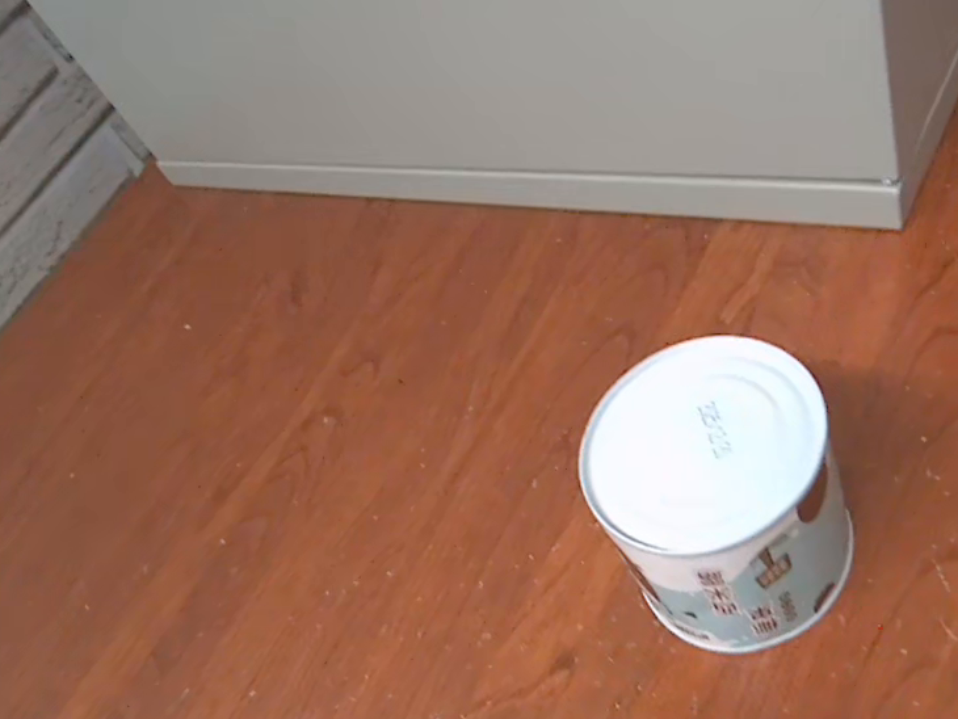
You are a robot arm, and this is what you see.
**Question:** what is distance of the pull-tab lid near <708, 432> to the camera
Answer in a sentence.
**Answer:** The pull-tab lid near <708, 432> lies at roughly 27.0 centimeters from the camera.

**Question:** How wide is the pull-tab lid near <708, 432> where the fingers would close on it? Answer in a sentence.
**Answer:** The width across the pull-tab lid near <708, 432> works out to 7.5 centimeters.

